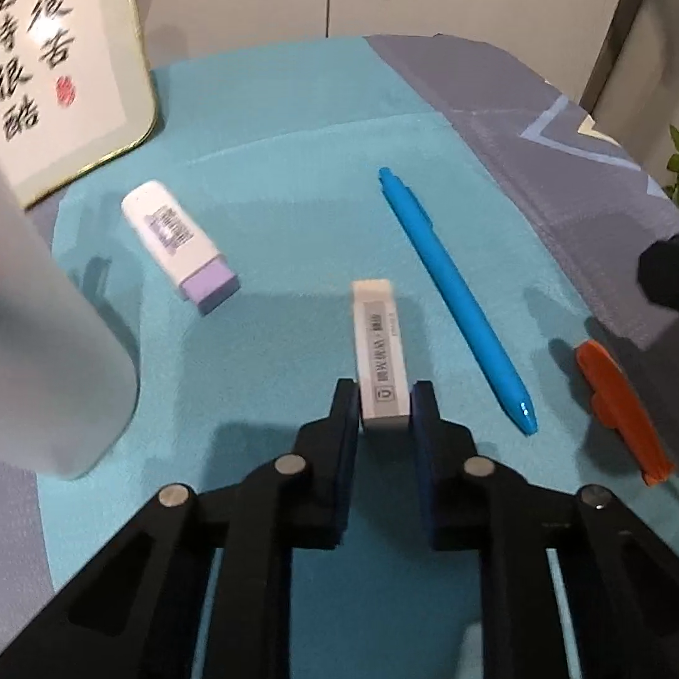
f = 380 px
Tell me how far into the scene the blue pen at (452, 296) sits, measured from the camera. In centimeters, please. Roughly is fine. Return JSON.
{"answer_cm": 15}
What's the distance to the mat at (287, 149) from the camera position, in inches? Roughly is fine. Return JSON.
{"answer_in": 8}
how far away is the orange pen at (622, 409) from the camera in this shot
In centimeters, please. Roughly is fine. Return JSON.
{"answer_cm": 12}
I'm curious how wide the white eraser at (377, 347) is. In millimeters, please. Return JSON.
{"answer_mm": 16}
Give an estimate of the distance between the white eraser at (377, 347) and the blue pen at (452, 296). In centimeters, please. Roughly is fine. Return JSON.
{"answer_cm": 4}
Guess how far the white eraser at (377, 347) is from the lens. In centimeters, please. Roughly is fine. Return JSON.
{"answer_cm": 13}
